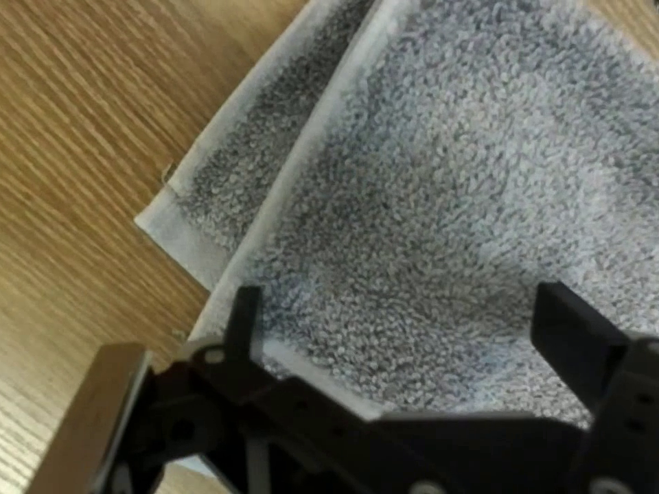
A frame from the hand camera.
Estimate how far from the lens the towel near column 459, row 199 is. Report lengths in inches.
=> 7 inches.
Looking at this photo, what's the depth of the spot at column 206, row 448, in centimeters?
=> 11 centimeters.
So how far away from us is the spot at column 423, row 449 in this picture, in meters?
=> 0.09 meters.
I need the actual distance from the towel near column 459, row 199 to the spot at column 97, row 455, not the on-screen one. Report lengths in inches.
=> 5 inches.
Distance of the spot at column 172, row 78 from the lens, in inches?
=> 7 inches.
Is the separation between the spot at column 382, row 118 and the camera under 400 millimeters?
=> Yes.
